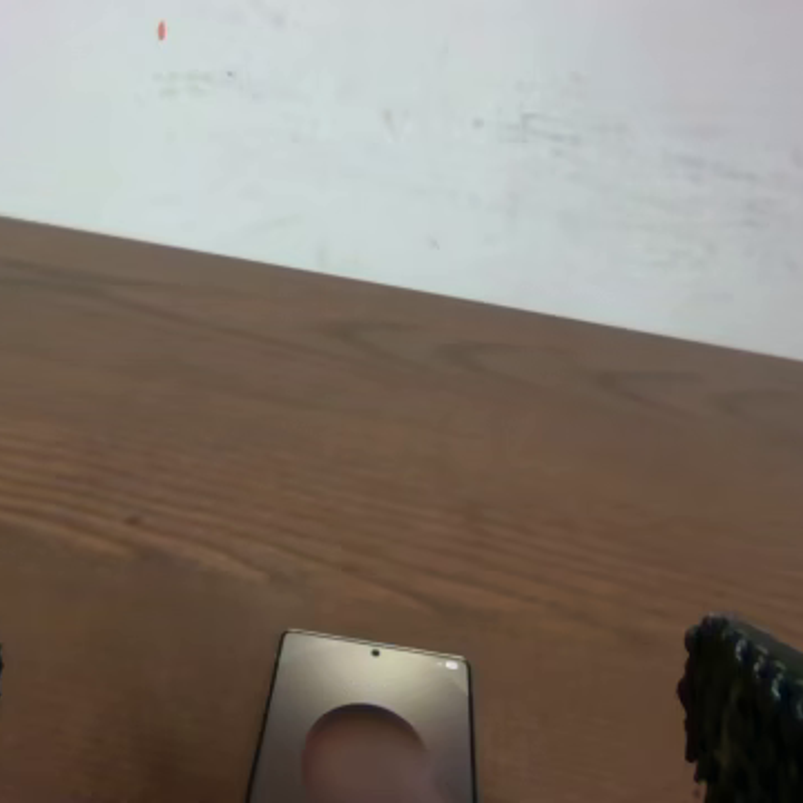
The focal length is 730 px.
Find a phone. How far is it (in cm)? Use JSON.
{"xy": [364, 719], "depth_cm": 26.6}
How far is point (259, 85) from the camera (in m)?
0.551
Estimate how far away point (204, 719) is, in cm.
26.5
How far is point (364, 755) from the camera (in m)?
0.258
